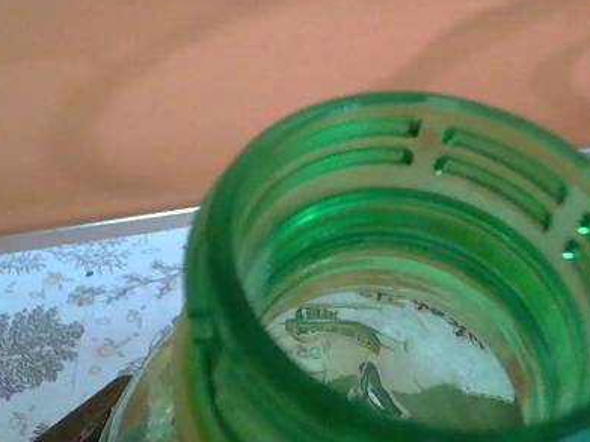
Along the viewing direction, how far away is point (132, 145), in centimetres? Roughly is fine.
Looks like 43cm.
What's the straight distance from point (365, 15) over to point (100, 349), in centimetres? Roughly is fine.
Around 28cm.
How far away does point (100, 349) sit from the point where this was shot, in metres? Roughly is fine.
Close to 0.35m.
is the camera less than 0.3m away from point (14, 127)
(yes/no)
no
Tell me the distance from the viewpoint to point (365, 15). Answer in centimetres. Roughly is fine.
It's 41cm away.
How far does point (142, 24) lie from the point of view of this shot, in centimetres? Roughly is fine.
38cm, roughly.
